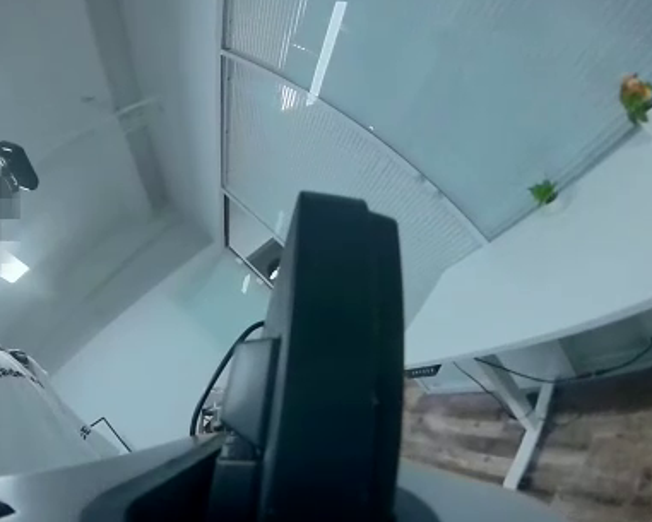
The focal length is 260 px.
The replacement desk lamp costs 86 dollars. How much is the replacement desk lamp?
86 dollars
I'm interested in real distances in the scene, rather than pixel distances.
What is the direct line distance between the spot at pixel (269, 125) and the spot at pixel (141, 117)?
~145 centimetres
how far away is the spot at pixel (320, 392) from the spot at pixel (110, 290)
Looks like 292 centimetres.
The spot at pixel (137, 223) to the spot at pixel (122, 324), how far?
Around 117 centimetres, point to point.
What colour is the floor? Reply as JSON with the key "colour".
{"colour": "brown"}
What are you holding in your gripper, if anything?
Can't tell; no gripper fingers are clearly visible
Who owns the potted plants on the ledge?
Can't tell from the photo
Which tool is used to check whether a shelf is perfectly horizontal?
A spirit level
